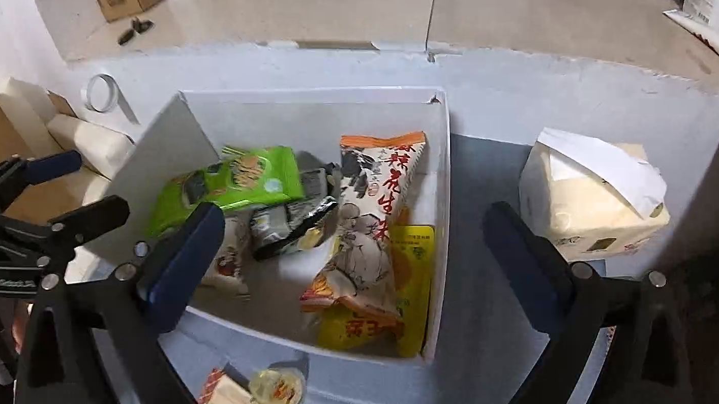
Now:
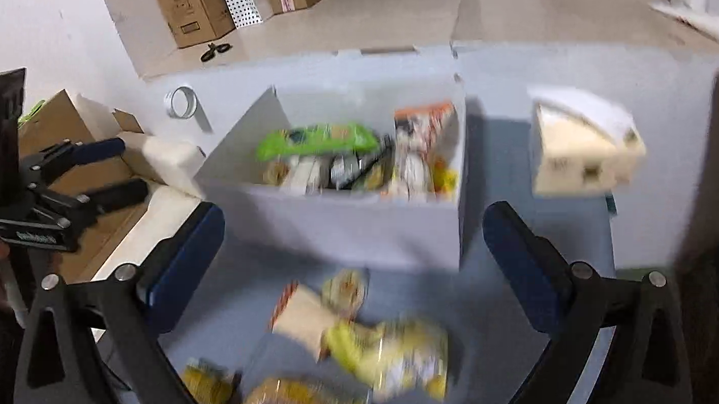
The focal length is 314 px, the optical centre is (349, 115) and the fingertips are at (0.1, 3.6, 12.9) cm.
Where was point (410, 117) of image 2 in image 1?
[362, 155]
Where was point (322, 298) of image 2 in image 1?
[250, 393]
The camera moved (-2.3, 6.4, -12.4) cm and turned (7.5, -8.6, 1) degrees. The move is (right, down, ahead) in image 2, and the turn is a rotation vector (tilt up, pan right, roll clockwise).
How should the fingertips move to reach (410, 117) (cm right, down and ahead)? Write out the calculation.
Same point in image 1: (362, 155)
Lens distortion: small
With the camera's turn undone = (362, 155) rotated by (-7.5, 8.6, -1) degrees = (412, 198)
Disparity in y = 198 − 117 = 81 px
Pixels from centre = 198 − 115 = 83 px
Depth = (focal length × move down − pixels from centre × move ahead) / disparity = (314 × 6.4 − 83 × (-12.4)) / 81 = (2009.6 − (-1029.2)) / 81 = 3038.8 / 81 = 37.5 cm
Right of the camera = (x − centre x) × depth / focal length = (410 − 349) × 37.5 / 314 = 7.3 cm
Down from the camera = (y − centre y) × depth / focal length = (117 − 115) × 37.5 / 314 = 0.2 cm
From the fingertips = (right, down, depth) − fingertips = (7.3, 0.2, 37.5) − (0.1, 3.6, 12.9) = (7.2, -3.4, 24.6) cm
Between the fingers? no
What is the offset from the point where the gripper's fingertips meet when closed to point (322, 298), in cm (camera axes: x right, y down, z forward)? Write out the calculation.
Same point in image 1: (250, 393)
Lens distortion: too large to triangulate
Depth ≈ 27.6 cm
Right of the camera ≈ -2.8 cm
Down from the camera ≈ 18.4 cm
From the fingertips = (right, down, depth) − fingertips = (-2.8, 18.4, 27.6) − (0.1, 3.6, 12.9) = (-2.9, 14.8, 14.7) cm
Between the fingers? no
